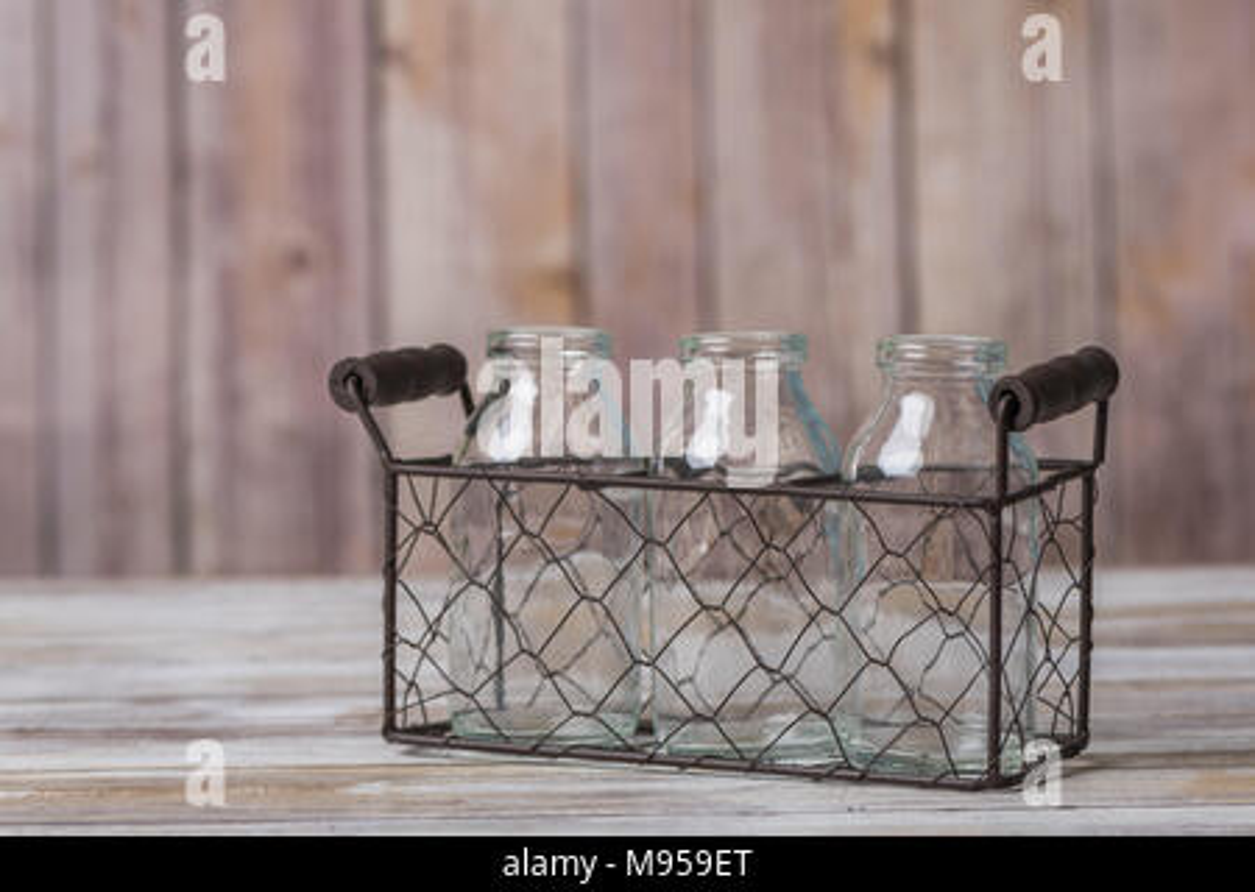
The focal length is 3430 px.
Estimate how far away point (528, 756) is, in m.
1.088
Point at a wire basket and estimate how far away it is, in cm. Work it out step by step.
Position in the image: (732, 508)
Endpoints: (386, 558), (1089, 592)
Size in the image = sqrt((1089 - 386)**2 + (592 - 558)**2) = 704 px
True size ~ 22.7 cm
Depth = focal length * true size / size in the image = 3430 * 22.7 / 704 = 110.6 cm
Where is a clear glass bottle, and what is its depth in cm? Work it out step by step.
Position in the image: (935, 570)
Endpoints: (924, 776), (935, 335)
Size in the image = sqrt((935 - 924)**2 + (776 - 335)**2) = 441 px
True size ~ 13.6 cm
Depth = focal length * true size / size in the image = 3430 * 13.6 / 441 = 105.8 cm
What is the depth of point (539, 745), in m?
1.089
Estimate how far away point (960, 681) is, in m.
1.059
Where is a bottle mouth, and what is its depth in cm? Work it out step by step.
Position in the image: (941, 355)
Endpoints: (877, 352), (1005, 355)
Size in the image = sqrt((1005 - 877)**2 + (355 - 352)**2) = 128 px
True size ~ 3.9 cm
Depth = focal length * true size / size in the image = 3430 * 3.9 / 128 = 104.5 cm
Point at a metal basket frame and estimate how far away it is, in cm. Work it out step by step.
Position in the image: (818, 491)
Endpoints: (383, 581), (1091, 597)
Size in the image = sqrt((1091 - 383)**2 + (597 - 581)**2) = 708 px
True size ~ 22.9 cm
Depth = focal length * true size / size in the image = 3430 * 22.9 / 708 = 110.9 cm
